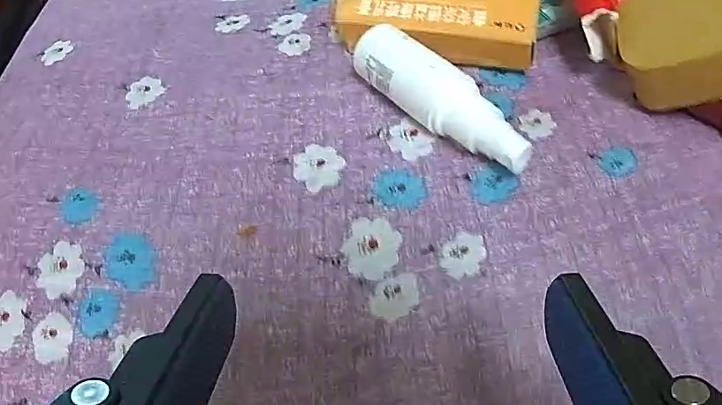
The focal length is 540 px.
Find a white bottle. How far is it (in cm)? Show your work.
Position in the image: (401, 68)
Edge pixels: (425, 127), (463, 71)
Size in pixels = sqrt((463 - 425)**2 + (127 - 71)**2) = 68 px
Real size ~ 2.9 cm
Distance = focal length * real size / size in pixels = 540 * 2.9 / 68 = 23.0 cm
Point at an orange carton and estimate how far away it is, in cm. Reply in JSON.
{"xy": [465, 12], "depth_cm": 26.7}
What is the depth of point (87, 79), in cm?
27.8
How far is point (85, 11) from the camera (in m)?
0.33
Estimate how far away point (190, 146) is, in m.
0.24
